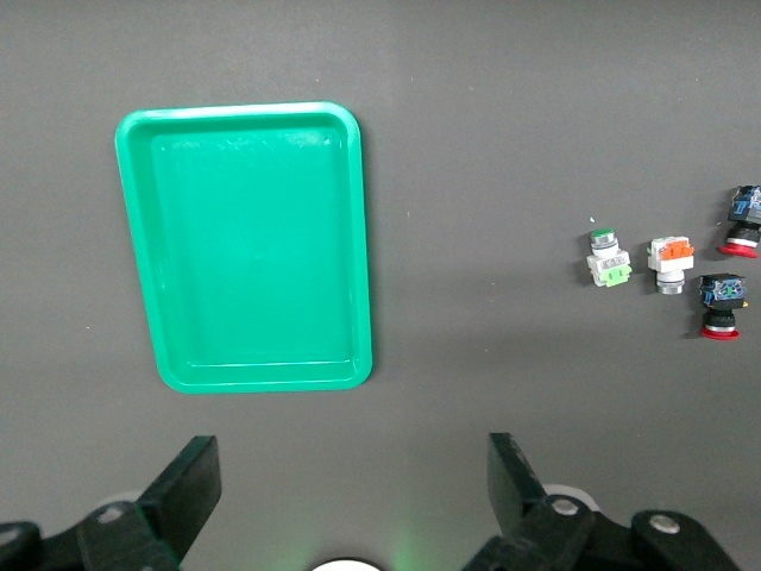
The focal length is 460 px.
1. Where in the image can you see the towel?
can't see any towel
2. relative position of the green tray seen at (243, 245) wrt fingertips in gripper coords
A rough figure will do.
left 158 millimeters, up 82 millimeters, forward 391 millimeters
